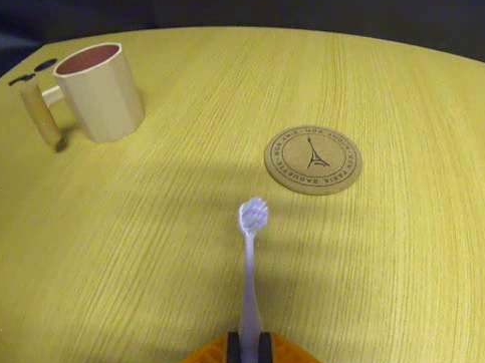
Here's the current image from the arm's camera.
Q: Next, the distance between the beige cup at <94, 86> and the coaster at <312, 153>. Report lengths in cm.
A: 23.0
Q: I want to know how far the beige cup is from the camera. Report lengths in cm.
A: 28.1
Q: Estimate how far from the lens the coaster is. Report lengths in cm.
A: 30.7
